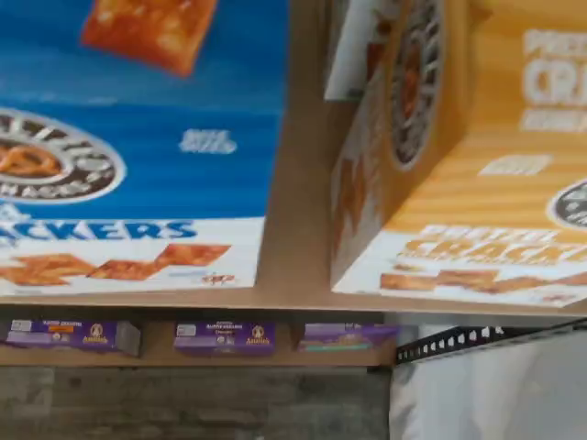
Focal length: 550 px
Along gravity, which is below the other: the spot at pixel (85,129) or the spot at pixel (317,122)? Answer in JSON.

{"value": "spot at pixel (317,122)"}

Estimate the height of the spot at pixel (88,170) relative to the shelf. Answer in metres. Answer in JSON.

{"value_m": 0.175}

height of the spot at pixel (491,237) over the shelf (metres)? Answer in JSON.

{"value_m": 0.136}

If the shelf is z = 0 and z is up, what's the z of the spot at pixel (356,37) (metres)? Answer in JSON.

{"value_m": 0.070}

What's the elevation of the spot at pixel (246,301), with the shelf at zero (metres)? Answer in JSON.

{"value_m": 0.000}

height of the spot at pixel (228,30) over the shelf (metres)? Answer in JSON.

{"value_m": 0.218}

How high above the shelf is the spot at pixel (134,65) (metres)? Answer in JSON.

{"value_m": 0.216}

